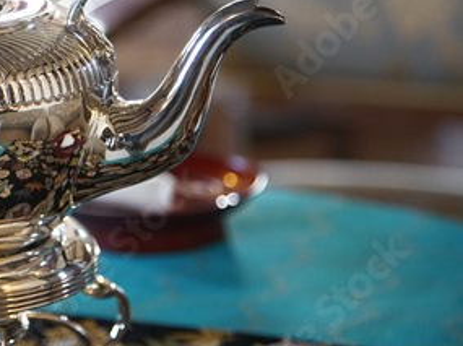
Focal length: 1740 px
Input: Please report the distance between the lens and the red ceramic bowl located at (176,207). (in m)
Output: 1.29 m
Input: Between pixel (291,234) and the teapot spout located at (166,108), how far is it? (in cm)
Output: 36 cm
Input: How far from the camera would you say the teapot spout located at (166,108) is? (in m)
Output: 0.98 m
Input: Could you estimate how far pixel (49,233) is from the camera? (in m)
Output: 0.97 m
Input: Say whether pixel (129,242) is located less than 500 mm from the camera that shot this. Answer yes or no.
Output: no
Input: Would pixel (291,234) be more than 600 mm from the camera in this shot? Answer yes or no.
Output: yes
